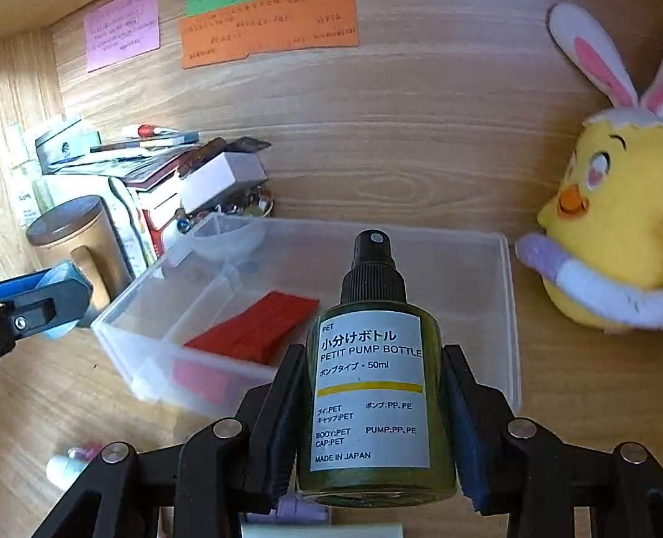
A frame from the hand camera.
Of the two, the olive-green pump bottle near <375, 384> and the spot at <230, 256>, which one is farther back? The spot at <230, 256>, I'd say.
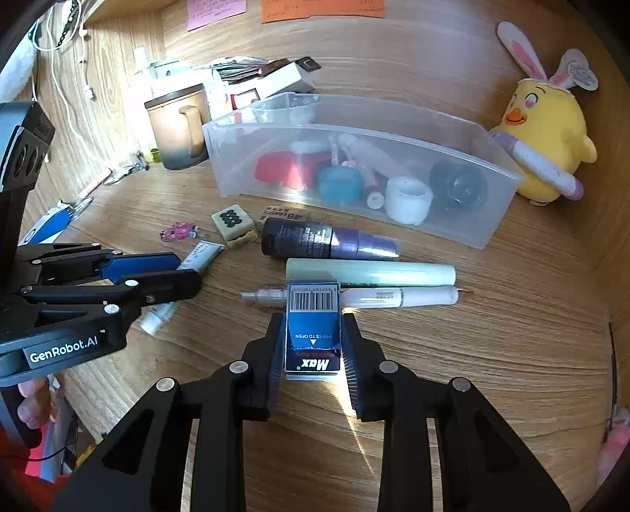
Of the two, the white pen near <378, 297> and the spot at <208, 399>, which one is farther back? The white pen near <378, 297>, I'd say.
